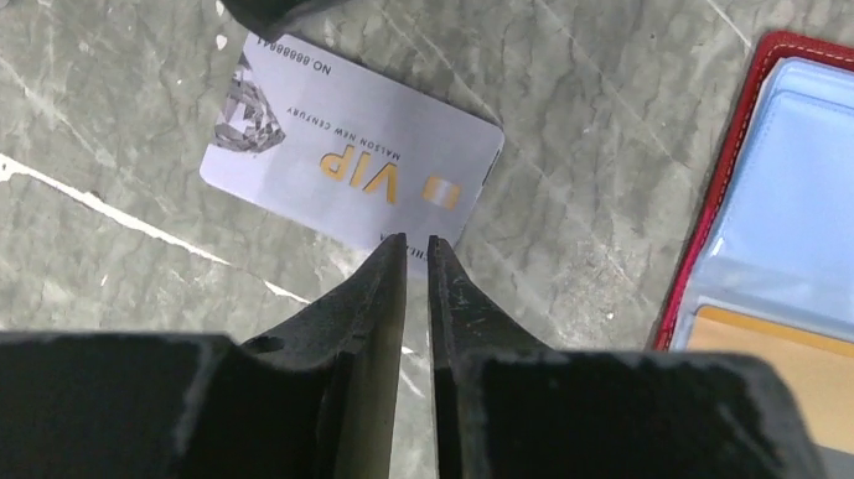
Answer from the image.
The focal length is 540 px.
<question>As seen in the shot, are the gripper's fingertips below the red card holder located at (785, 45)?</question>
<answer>Yes.</answer>
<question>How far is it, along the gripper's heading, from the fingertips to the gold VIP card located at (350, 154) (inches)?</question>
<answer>It's 1.4 in.</answer>
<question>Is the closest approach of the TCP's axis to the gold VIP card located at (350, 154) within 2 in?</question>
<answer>Yes.</answer>
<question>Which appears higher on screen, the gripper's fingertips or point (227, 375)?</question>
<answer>The gripper's fingertips are higher in the picture.</answer>
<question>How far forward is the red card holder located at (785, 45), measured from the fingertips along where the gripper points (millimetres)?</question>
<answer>Around 56 mm forward.</answer>
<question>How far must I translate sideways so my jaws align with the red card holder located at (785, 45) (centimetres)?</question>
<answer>Around 11.1 cm right.</answer>
